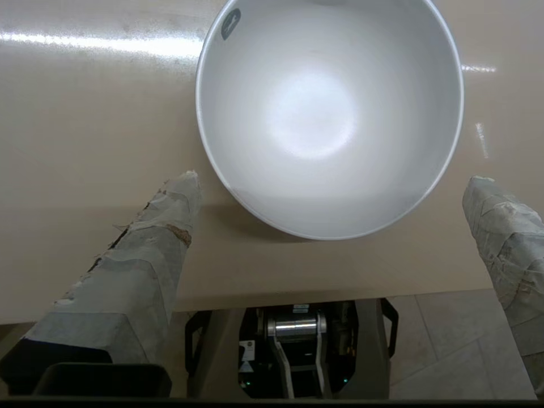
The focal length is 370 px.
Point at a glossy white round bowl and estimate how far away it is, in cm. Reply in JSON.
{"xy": [331, 83], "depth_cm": 20.1}
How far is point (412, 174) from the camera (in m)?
0.175
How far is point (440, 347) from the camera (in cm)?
130.0
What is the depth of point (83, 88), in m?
0.186
